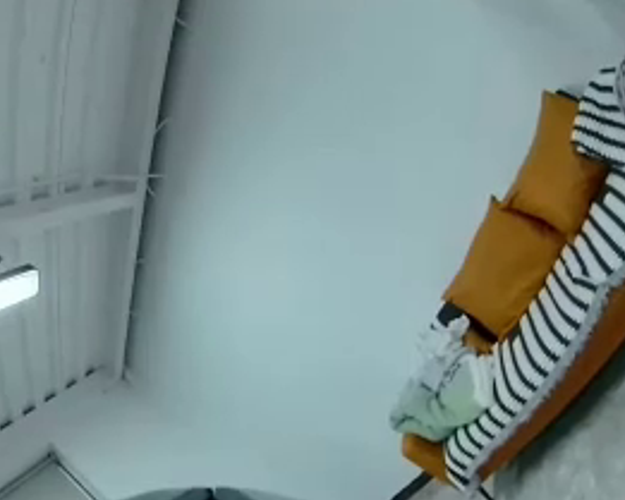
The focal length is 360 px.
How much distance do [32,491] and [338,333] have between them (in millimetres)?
2206

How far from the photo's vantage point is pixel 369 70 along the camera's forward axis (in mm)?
1527

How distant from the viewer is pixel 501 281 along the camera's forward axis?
1.32 m

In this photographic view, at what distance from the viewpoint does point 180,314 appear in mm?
2207

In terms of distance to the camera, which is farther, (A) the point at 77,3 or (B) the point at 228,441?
(B) the point at 228,441

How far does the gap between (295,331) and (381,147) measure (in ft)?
3.34

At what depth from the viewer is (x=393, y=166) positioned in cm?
159.1

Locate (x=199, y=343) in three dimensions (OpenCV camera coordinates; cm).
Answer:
(-71.6, 60.0, 220.5)

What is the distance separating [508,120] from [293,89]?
0.91 m

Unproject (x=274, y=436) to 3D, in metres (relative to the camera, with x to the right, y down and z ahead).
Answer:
(-0.208, 1.198, 2.139)

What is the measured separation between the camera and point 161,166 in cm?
200.0

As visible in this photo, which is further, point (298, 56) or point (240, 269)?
point (240, 269)

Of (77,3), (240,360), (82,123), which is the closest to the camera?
(77,3)

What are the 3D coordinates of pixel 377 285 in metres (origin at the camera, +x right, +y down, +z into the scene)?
(0.306, 0.164, 1.738)

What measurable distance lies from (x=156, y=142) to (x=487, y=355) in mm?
1965

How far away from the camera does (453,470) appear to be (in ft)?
3.76

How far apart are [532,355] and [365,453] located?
1.29 meters

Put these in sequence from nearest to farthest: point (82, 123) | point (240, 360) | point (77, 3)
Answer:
point (77, 3)
point (82, 123)
point (240, 360)

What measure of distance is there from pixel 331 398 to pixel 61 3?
92.91 inches

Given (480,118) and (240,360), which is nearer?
(480,118)

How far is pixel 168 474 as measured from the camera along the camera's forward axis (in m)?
1.98

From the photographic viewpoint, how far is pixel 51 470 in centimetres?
170.7

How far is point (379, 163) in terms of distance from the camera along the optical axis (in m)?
1.61
